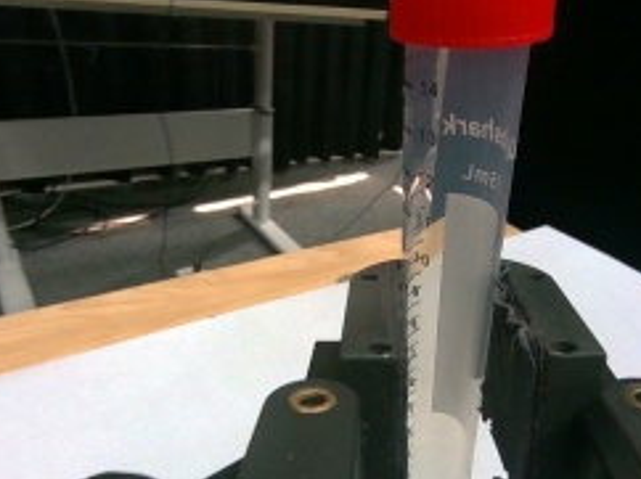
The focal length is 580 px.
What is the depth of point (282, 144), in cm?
234.1
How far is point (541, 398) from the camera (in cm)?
7.5
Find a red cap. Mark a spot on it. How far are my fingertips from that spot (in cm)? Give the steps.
Where the fingertips would meet: pixel (441, 330), depth ~ 11.4 cm
Red cap: pixel (456, 9), depth ~ 6.2 cm
Forward = object depth - fingertip depth = 6.2 - 11.4 = -5.2 cm
Right of the fingertips ~ -0.3 cm
Down from the fingertips ~ -3.8 cm
Distance = sqrt(forward**2 + right**2 + down**2) = sqrt((-5.2)**2 + (-0.3)**2 + (-3.8)**2) = 6.4 cm
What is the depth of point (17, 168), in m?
1.49
